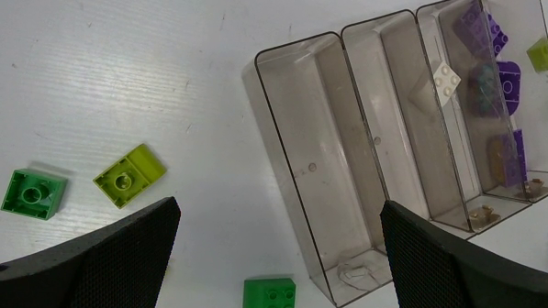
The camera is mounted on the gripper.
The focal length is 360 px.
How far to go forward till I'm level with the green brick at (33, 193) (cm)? Roughly 7.5 cm ahead of the tips.
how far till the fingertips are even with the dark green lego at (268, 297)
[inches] 1.3 in along the approach axis.
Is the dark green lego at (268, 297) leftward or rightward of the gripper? That's left.
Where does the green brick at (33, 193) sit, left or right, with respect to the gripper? Hmm, left.
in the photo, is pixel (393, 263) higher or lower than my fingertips Pixel (393, 263) is lower in the photo.
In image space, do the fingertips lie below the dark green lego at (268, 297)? No.
